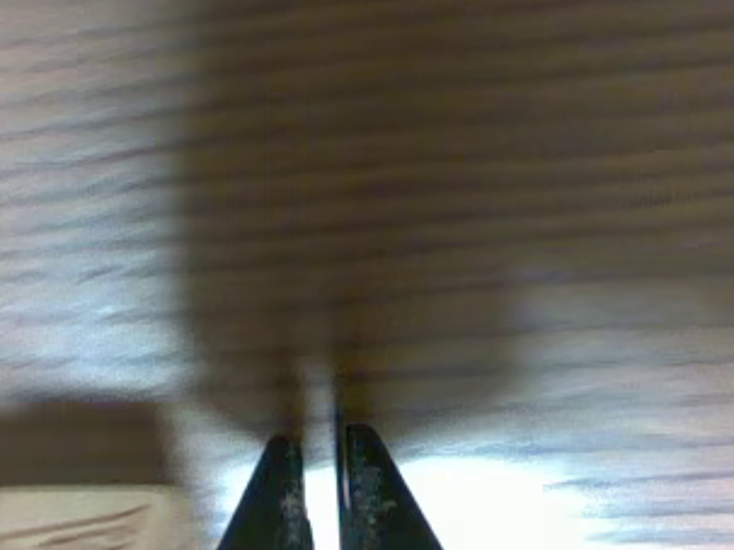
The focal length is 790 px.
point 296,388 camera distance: 4.0 in
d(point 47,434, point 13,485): 0.4 in
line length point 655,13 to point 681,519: 2.5 in
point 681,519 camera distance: 4.1 in
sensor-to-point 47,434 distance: 4.1 in
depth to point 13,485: 4.2 in
